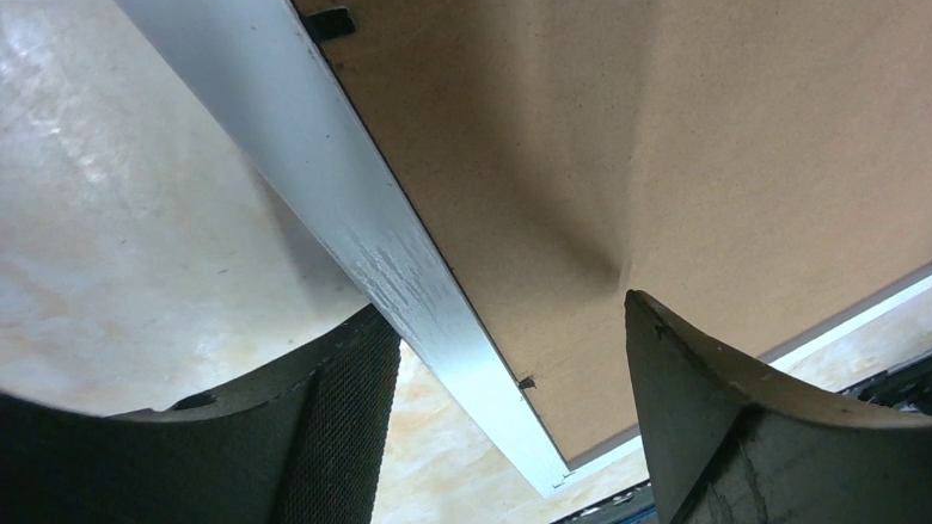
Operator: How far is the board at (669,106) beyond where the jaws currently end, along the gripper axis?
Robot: Approximately 0.8 inches
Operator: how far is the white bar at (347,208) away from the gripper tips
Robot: Approximately 2.4 inches
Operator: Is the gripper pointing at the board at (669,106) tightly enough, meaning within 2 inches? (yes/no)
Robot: No
